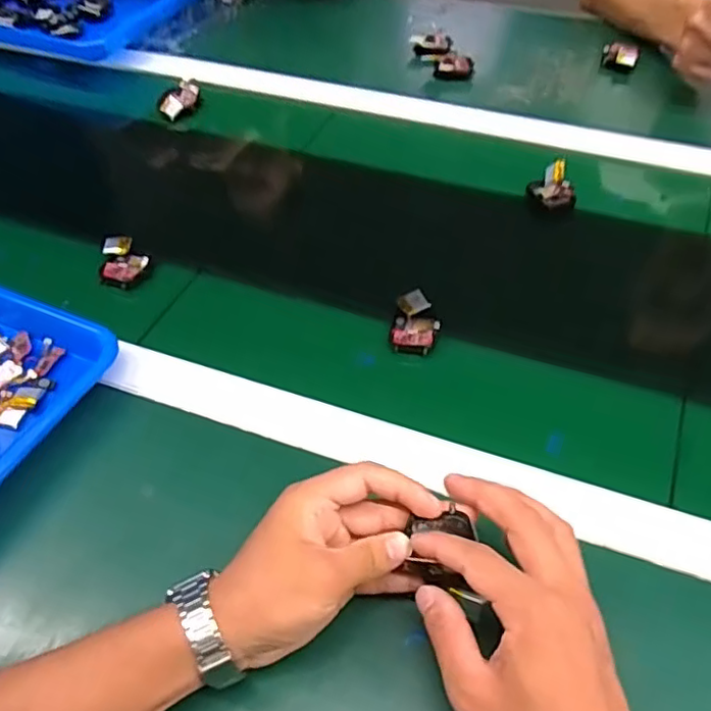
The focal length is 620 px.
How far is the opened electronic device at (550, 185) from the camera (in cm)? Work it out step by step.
Edge pixels: (555, 159), (555, 213)
Physical size ≈ 5.2 cm
Apparent size = 213 − 159 = 54 px
Distance = focal length × physical size / apparent size = 620 × 5.2 / 54 = 59.7 cm
